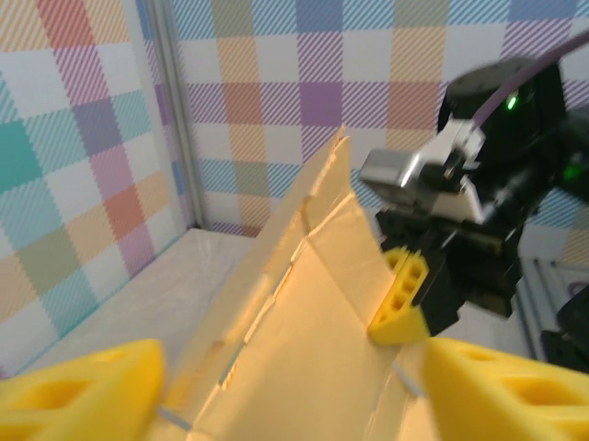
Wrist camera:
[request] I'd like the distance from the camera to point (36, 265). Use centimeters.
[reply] Approximately 56.9 cm
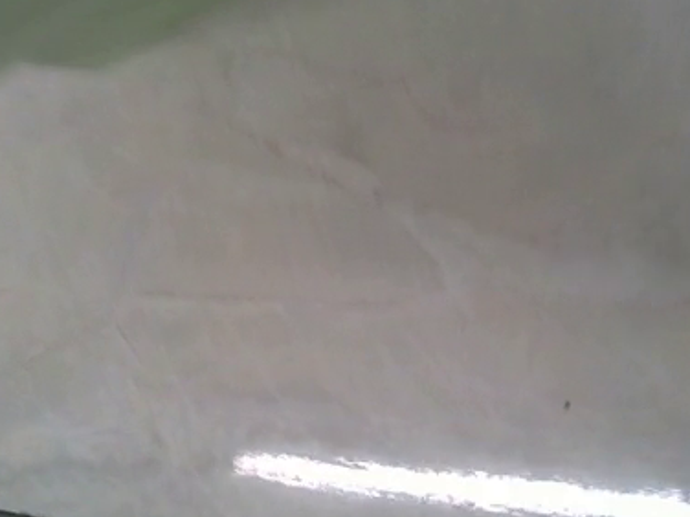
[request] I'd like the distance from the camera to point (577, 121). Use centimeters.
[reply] Approximately 19.8 cm
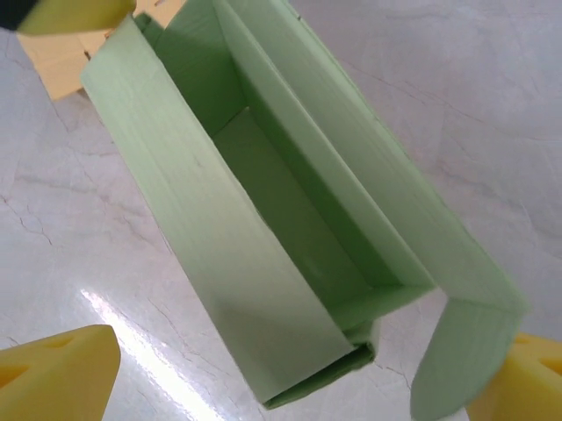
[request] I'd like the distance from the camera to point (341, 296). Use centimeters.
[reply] Approximately 20.5 cm
